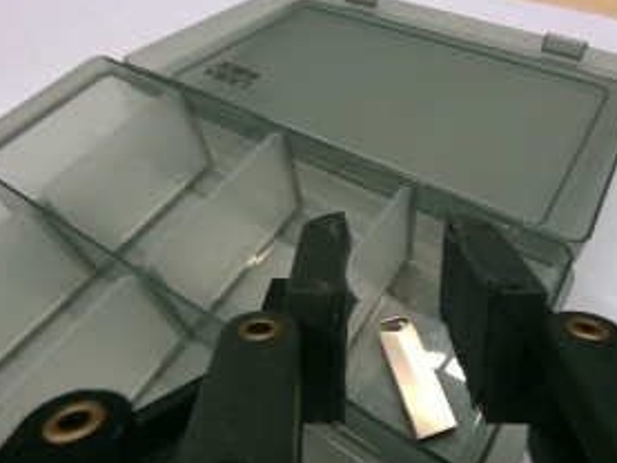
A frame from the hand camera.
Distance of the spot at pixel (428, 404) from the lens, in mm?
The spot at pixel (428, 404) sits about 139 mm away.

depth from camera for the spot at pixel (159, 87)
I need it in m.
0.193 m from the camera.

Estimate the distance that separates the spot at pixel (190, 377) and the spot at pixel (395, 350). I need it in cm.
My estimate is 6.5 cm.

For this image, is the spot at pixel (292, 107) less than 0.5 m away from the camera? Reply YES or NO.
YES

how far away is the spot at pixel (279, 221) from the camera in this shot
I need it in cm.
Roughly 18.3 cm.

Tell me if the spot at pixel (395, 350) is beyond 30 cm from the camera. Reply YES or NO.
NO

